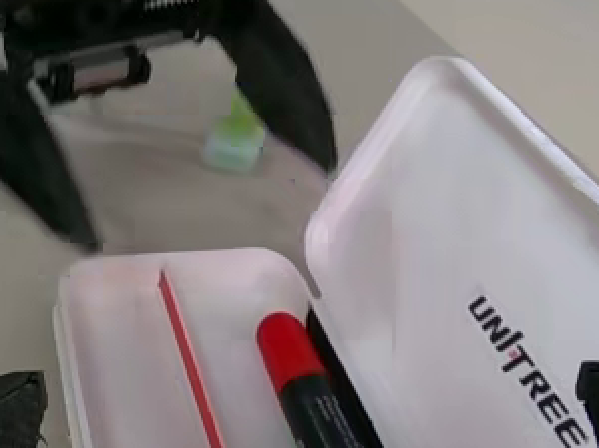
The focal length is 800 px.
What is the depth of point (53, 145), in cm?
20.7
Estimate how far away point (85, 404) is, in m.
0.23
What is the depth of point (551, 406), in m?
0.20
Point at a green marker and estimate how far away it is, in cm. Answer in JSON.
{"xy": [234, 139], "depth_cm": 36.5}
